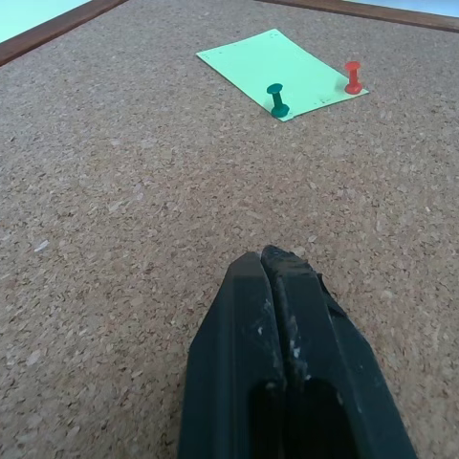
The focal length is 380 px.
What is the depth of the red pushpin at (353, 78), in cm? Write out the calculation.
Physical size ≈ 1.4 cm
Edges: (353, 61), (354, 94)
Apparent size = √((354 - 353)² + (94 - 61)²) = 33 px
Depth = focal length × physical size / apparent size = 380 × 1.4 / 33 = 16.1 cm
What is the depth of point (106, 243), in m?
0.114
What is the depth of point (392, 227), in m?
0.118
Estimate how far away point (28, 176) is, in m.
0.135
